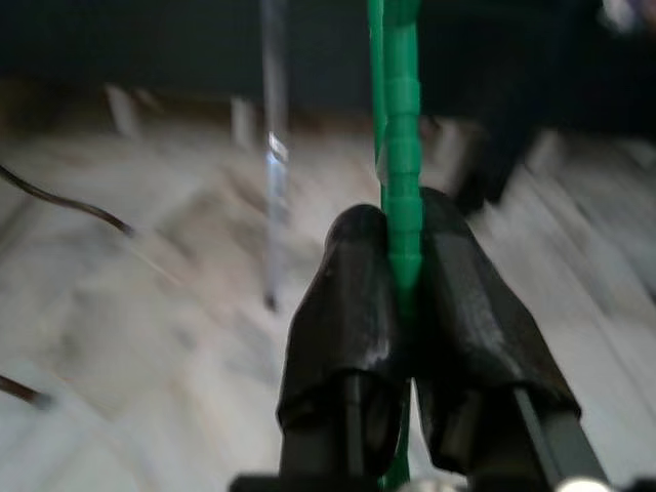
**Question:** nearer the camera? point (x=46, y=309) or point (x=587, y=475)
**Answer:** Point (x=587, y=475)

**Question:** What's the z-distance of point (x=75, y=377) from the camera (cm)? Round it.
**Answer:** 82 centimetres

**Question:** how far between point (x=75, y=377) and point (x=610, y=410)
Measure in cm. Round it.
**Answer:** 111 centimetres

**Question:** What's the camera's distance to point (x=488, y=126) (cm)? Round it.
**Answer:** 87 centimetres

